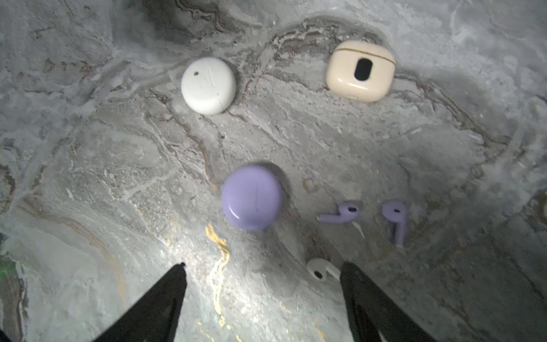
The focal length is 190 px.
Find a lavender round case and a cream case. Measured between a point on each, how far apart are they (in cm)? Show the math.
Lavender round case: at (251, 197), depth: about 15.0 cm
Cream case: at (360, 70), depth: about 15.5 cm
Gap across the image: about 13.0 cm
Depth gap = 15.5 - 15.0 = 0.5 cm
Total distance = sqrt(gap across the image^2 + depth gap^2) = sqrt(13.0^2 + 0.5^2) = 13.0 cm
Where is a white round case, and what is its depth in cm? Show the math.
Location: (208, 85)
Edges: (180, 86), (236, 86)
Span in pixels = 236 - 180 = 56 px
Actual span: about 4.9 cm
Depth = focal length * actual span / span in pixels = 190 * 4.9 / 56 = 16.6 cm
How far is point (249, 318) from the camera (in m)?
0.15
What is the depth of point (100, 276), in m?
0.17
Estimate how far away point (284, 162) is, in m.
0.17
